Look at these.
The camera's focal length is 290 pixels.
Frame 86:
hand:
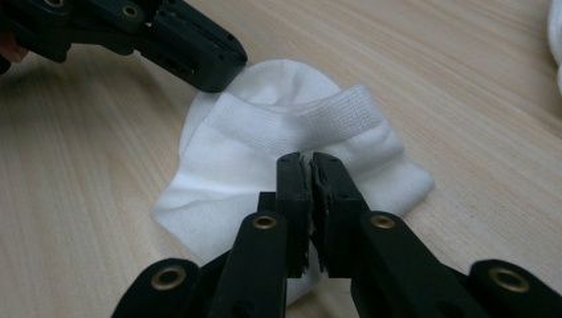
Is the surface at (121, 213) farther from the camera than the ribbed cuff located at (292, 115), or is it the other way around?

The surface at (121, 213)

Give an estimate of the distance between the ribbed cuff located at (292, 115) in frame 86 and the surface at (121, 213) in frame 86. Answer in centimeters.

8.6 cm

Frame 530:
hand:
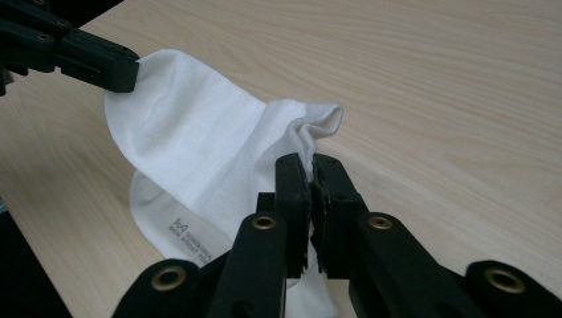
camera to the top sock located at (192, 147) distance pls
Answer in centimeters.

17.8 cm

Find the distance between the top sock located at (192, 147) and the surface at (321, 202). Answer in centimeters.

11.8 cm

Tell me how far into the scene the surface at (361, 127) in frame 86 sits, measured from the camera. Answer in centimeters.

8.7 cm

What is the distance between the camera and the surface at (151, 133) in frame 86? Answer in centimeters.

14.3 cm

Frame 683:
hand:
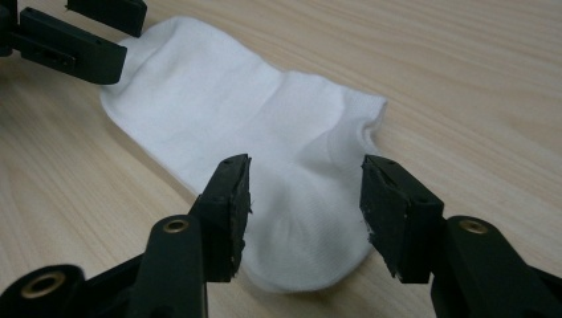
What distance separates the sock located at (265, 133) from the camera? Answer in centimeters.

12.8 cm

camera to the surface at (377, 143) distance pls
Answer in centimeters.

13.8 cm

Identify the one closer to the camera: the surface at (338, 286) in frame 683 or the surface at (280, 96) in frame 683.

The surface at (338, 286) in frame 683

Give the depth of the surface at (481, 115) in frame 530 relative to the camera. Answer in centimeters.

22.5 cm

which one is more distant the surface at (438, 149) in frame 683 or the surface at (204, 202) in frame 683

The surface at (438, 149) in frame 683

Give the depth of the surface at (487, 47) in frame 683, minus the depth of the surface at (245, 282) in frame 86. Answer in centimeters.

11.2 cm

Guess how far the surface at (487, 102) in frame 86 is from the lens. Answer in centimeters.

12.8 cm

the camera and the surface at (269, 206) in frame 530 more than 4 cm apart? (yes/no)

Yes

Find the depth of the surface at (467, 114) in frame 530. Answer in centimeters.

22.8 cm

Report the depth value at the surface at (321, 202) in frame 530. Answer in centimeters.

8.2 cm

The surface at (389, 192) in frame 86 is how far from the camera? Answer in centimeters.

9.1 cm

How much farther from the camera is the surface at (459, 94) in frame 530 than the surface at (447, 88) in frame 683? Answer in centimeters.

9.0 cm

